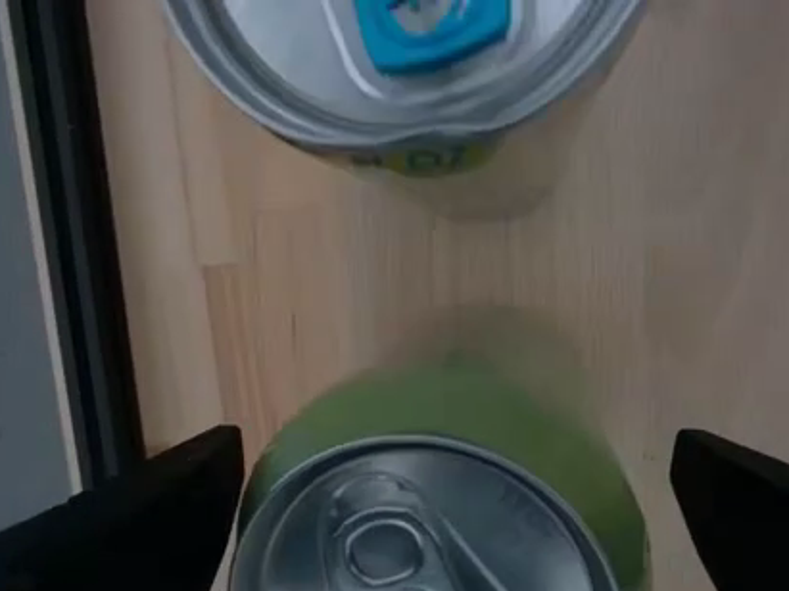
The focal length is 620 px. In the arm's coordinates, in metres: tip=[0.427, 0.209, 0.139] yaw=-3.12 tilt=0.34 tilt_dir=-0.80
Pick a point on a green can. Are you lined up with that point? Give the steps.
Green can: at (425, 559)
Where the gripper would land: (467, 459)
Offset right in the image: about 0.000 m
Offset up in the image: about -0.005 m
Image right, in the arm's axes = (cos(yaw), sin(yaw)) = (cos(-3.12), sin(-3.12)) = (-1.000, -0.022)
Image up, in the arm's axes = (-sin(yaw), cos(yaw)) = (0.022, -1.000)
Move = offset right * image right + offset up * image up = 0.000 * (-1.000, -0.022) + (-0.005) * (0.022, -1.000) = (0.000, 0.005) m
New position = tip + move = (0.427, 0.209) + (0.000, 0.005) = (0.427, 0.214) m
Length of the move = sqrt(0.000^2 + 0.005^2) = 0.005 m
Lined up (within 0.02 m)? 0.005 < 0.02, so yes
